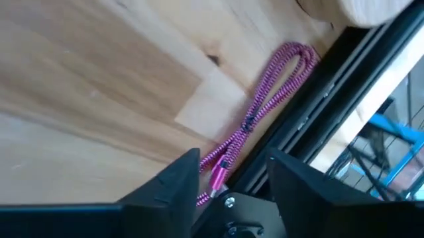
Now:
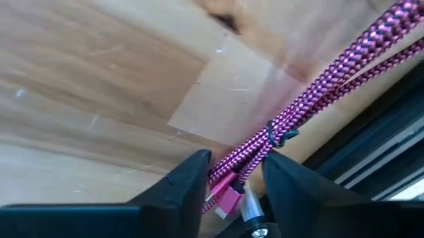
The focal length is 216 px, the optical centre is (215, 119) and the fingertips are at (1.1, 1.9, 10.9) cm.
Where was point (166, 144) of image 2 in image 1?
[171, 136]
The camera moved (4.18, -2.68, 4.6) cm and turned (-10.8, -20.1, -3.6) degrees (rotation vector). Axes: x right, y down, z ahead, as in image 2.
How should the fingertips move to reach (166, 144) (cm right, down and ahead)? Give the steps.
Match in image 1: (171, 136)
Lens distortion: small
Without the rotation = (171, 136) rotated by (10.8, 20.1, 3.6) degrees = (248, 94)
Shift in x = 248 - 166 = 82 px
Pixels from centre = 248 - 215 = 33 px
Depth = (focal length · move right - pixels from centre · move ahead) / shift = (216 · 4.18 - 33 · 4.6) / 82 = (902.88 - 151.8) / 82 = 751.08 / 82 = 9.2 cm
Right of the camera = (x - centre x) · depth / focal length = (166 - 215) · 9.2 / 216 = -2.1 cm
Down from the camera = (y - centre y) · depth / focal length = (144 - 119) · 9.2 / 216 = 1.1 cm
Offset = (right, down, depth) - fingertips = (-2.1, 1.1, 9.2) - (1.1, 1.9, 10.9) = (-3.2, -0.8, -1.7) cm
Between the fingers? maybe
